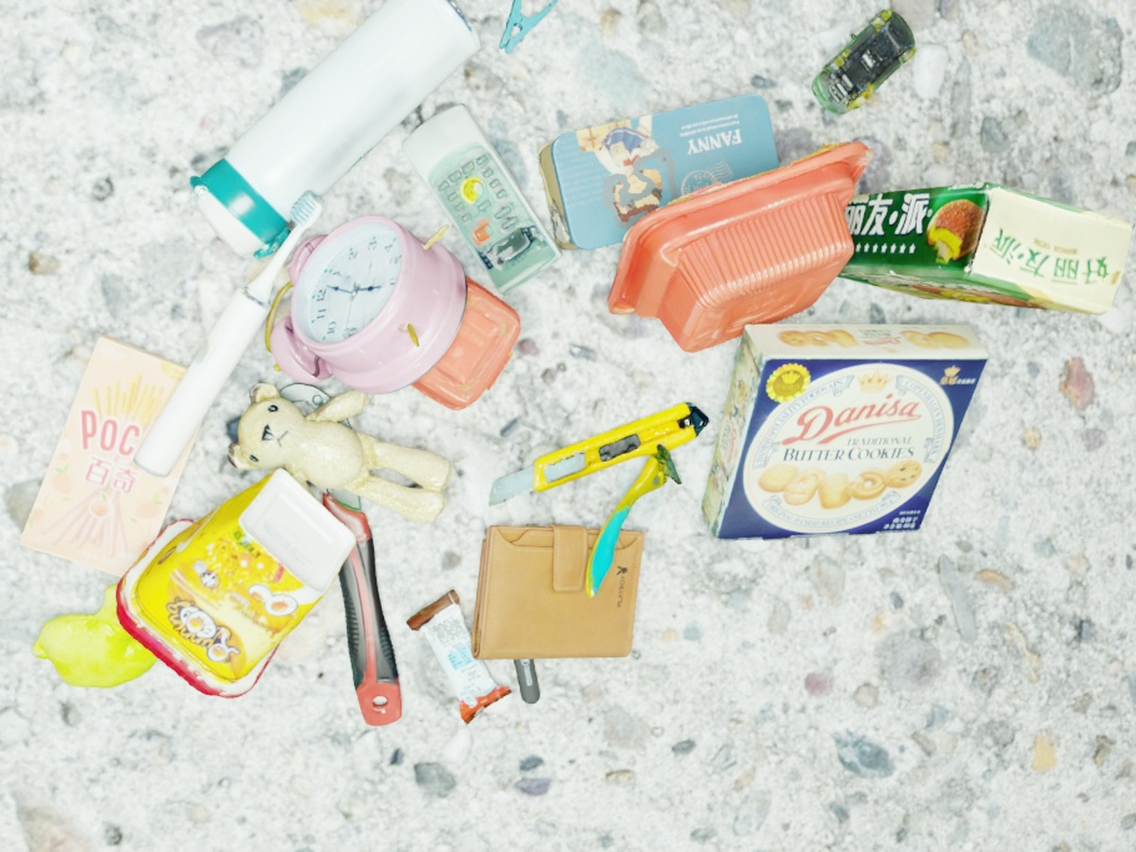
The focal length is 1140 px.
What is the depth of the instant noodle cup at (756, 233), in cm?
82.4
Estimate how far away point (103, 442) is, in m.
0.795
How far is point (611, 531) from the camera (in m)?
0.867
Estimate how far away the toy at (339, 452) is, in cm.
81.0
